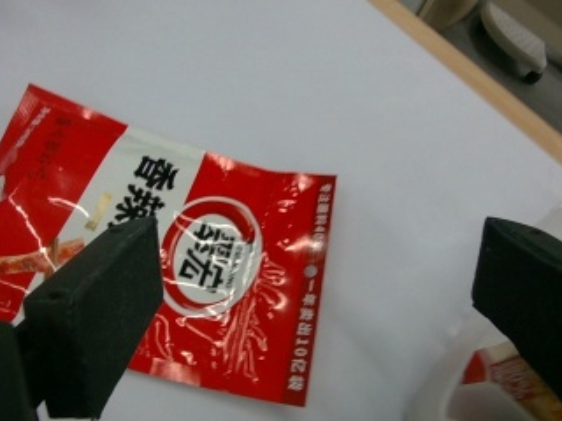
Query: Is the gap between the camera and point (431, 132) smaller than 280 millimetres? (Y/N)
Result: N
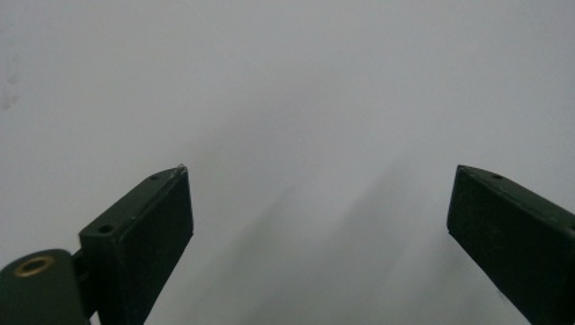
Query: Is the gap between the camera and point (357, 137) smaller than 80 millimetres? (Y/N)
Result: N
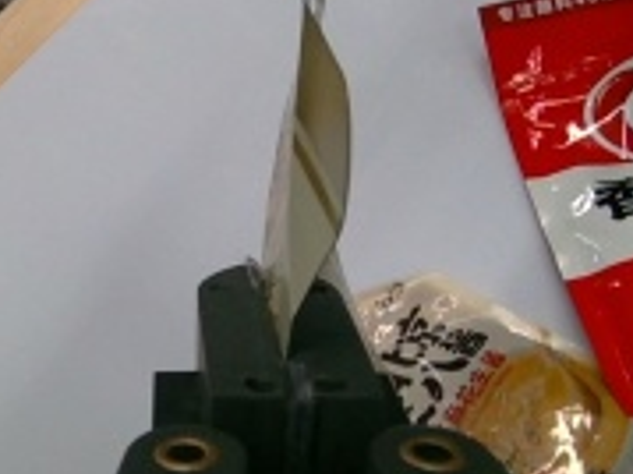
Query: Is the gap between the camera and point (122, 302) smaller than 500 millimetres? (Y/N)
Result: Y
